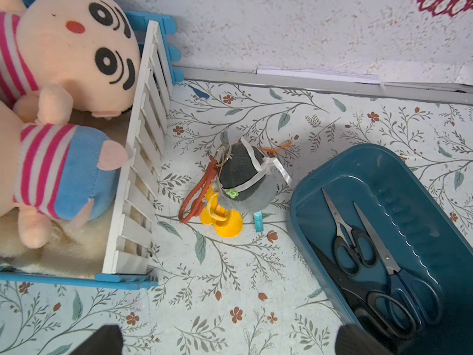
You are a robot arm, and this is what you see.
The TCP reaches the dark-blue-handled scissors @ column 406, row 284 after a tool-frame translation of 219 mm to the right, 137 mm down and 163 mm forward.
